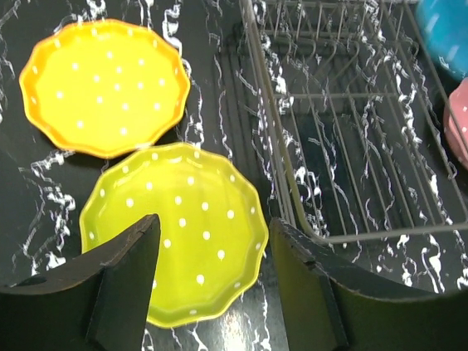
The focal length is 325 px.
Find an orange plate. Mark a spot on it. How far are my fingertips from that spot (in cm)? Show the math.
Where the fingertips would meet: pixel (215, 227), depth ≈ 14.9 cm
Orange plate: pixel (104, 84), depth ≈ 40.4 cm
Ahead = object depth - fingertip depth = 40.4 - 14.9 = 25.5 cm
Right of the fingertips ≈ -14.3 cm
Down from the fingertips ≈ -14.5 cm
Total distance = √(ahead² + right² + down²) = √(25.5² + (-14.3)² + (-14.5)²) = 32.6 cm
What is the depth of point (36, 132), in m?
0.378
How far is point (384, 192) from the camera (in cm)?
42.6
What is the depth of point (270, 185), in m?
0.403
